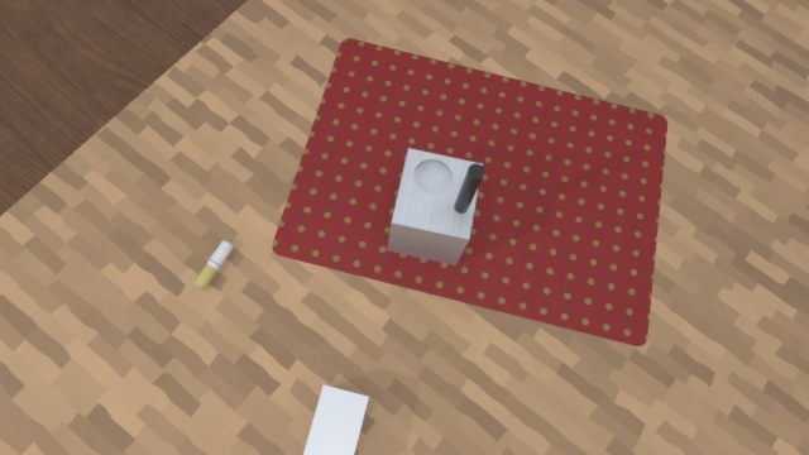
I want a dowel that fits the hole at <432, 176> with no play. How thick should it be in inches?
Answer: about 1.2 inches
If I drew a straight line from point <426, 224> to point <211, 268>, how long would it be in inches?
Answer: about 7.3 inches
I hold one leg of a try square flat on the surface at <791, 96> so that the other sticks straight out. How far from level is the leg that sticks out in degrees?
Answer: about 90 degrees
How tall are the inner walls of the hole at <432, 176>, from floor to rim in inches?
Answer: about 0.2 inches
